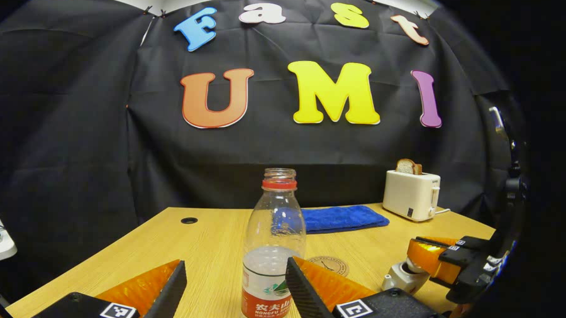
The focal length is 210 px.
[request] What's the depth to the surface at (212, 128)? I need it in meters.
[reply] approximately 0.694 m
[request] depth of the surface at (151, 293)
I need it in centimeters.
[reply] approximately 6.7 cm
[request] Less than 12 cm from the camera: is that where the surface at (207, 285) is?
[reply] no
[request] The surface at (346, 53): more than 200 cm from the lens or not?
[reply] no
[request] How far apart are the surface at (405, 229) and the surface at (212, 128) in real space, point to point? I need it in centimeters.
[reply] approximately 73.3 cm
